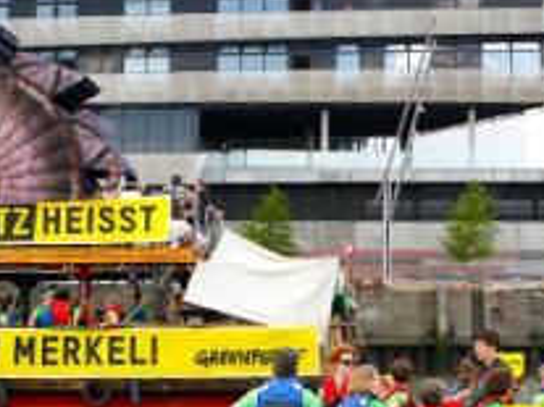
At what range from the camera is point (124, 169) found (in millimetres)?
29491

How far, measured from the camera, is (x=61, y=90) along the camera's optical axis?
28969 mm

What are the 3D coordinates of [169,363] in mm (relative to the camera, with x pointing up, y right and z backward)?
(-3045, -1947, -24995)

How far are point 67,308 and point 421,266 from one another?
2898 centimetres

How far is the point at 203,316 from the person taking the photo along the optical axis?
2714cm

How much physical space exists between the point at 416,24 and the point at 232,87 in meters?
9.58

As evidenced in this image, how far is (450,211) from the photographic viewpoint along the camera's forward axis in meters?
63.1

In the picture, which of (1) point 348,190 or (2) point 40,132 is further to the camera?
(1) point 348,190

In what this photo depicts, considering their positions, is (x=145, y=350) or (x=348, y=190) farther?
(x=348, y=190)

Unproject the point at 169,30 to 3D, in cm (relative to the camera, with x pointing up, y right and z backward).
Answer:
(878, -519, -6704)

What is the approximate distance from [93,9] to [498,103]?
21135 millimetres

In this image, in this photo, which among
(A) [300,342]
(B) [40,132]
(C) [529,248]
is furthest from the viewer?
(C) [529,248]

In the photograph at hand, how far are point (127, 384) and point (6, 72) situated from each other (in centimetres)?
810

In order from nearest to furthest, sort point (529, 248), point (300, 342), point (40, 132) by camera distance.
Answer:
1. point (300, 342)
2. point (40, 132)
3. point (529, 248)

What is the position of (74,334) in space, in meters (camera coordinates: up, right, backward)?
(-2.53, -3.79, -25.28)

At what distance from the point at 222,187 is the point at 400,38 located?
38.0ft

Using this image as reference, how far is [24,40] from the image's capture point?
222ft

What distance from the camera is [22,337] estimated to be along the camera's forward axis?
25.4m

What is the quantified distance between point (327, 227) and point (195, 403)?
123 feet

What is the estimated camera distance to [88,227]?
86.1ft

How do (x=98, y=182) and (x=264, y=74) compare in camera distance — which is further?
(x=264, y=74)

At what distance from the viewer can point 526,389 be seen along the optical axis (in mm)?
31725

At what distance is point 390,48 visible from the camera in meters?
66.0
